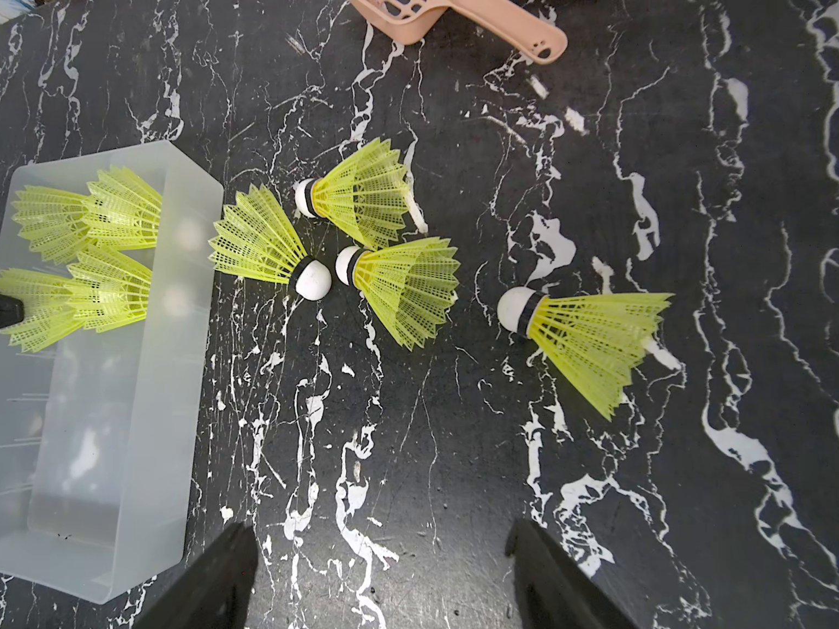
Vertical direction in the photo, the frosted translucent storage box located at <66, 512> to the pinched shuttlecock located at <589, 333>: up.
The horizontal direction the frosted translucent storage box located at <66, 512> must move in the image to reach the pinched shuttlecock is right.
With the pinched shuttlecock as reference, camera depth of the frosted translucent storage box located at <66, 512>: farther.
